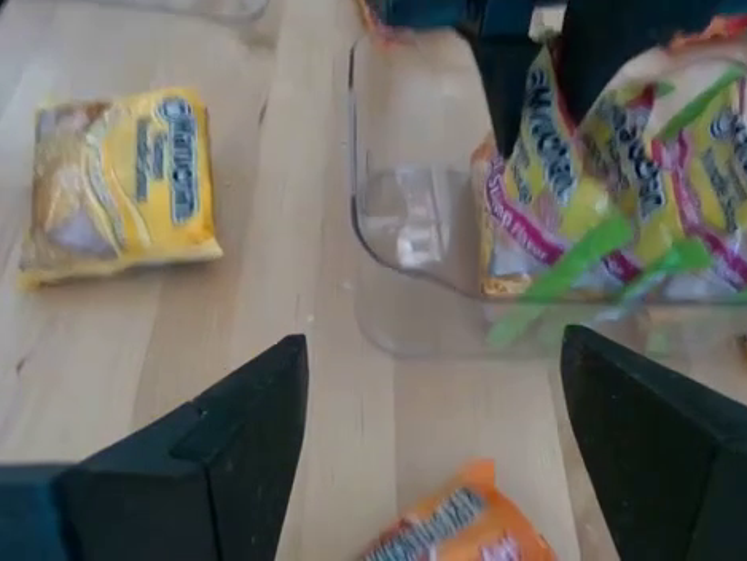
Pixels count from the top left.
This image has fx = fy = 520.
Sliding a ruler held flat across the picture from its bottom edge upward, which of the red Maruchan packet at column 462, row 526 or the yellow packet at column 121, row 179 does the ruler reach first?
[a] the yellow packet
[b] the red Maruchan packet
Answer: b
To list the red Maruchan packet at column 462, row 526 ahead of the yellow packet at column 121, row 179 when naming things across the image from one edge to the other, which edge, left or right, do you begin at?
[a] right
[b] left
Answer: a
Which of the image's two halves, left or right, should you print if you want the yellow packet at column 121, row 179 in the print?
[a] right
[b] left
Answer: b
